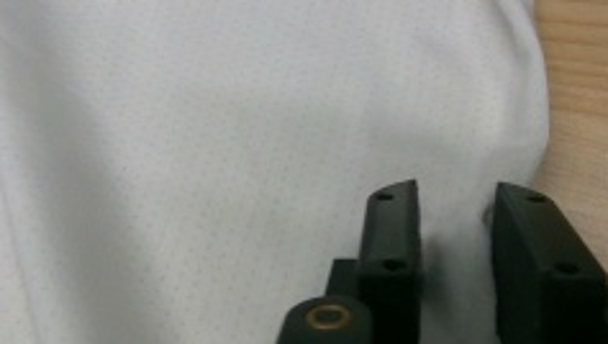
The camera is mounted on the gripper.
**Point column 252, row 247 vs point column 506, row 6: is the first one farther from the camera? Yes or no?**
No.

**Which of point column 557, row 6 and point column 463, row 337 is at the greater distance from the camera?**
Point column 557, row 6.

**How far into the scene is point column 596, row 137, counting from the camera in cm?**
11.7 centimetres.

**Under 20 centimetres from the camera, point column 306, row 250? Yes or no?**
Yes.

